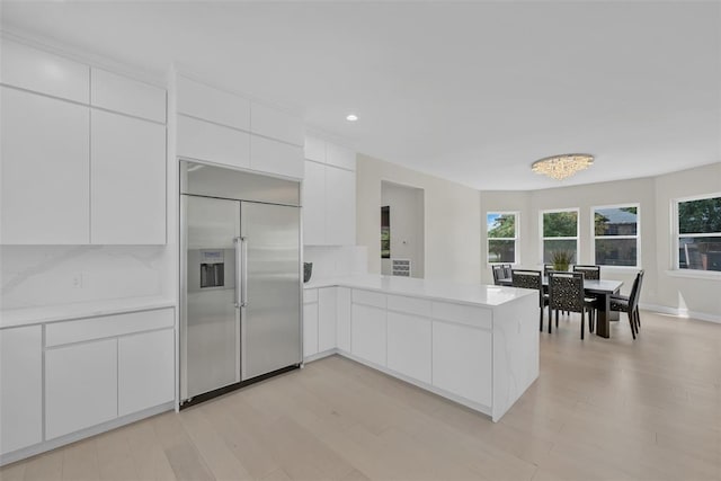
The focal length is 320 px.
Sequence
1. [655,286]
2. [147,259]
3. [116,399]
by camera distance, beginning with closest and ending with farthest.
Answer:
[116,399] → [147,259] → [655,286]

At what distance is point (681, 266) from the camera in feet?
19.3

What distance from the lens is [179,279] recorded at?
2.53m

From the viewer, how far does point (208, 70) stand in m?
2.56

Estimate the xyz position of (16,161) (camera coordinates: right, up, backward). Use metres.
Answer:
(-2.28, 0.52, -2.10)

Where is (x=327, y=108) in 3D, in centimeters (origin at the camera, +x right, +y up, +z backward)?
(-34, 134, -324)

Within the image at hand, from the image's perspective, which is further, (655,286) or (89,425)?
(655,286)

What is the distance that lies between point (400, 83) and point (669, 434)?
327 cm

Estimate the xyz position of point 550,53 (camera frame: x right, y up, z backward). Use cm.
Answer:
(136, 134, -227)

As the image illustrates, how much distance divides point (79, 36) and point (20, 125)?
0.71 metres

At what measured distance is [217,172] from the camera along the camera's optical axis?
9.06ft

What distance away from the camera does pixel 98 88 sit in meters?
2.40

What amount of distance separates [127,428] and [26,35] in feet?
9.12

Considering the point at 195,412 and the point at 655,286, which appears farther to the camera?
the point at 655,286

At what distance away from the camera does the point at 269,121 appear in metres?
3.14

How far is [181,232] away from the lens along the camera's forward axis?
2.54 metres

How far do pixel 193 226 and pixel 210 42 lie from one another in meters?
1.36

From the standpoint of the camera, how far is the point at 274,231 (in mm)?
3117

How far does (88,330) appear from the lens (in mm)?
2176

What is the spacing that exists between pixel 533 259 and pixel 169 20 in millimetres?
8188

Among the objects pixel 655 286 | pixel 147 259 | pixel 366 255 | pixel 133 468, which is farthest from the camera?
pixel 655 286

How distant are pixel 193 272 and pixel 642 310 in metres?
7.81

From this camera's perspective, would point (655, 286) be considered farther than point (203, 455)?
Yes
